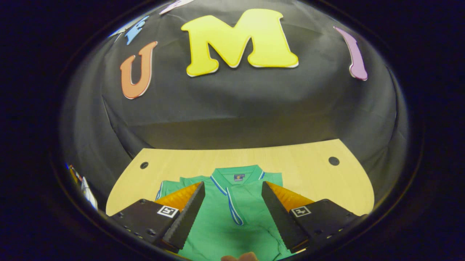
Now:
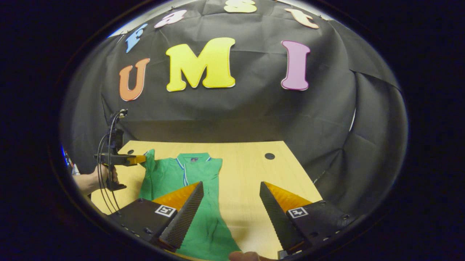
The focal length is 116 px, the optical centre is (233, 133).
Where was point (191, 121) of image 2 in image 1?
[231, 120]
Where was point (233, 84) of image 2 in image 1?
[296, 63]
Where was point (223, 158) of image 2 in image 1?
[282, 171]
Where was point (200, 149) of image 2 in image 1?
[244, 160]
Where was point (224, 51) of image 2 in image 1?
[273, 21]
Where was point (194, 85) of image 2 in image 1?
[233, 64]
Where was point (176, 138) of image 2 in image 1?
[208, 144]
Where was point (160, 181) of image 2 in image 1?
hidden
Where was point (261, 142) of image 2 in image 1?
[319, 142]
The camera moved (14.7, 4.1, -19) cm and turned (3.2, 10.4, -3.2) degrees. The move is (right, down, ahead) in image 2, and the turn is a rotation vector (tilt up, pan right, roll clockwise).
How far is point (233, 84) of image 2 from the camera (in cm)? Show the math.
In image 1: (296, 63)
Lens distortion: too large to triangulate
Depth by eye ≈ 48.0 cm
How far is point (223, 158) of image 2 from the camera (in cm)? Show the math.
In image 1: (282, 171)
Lens distortion: too large to triangulate
Depth by eye ≈ 56.1 cm
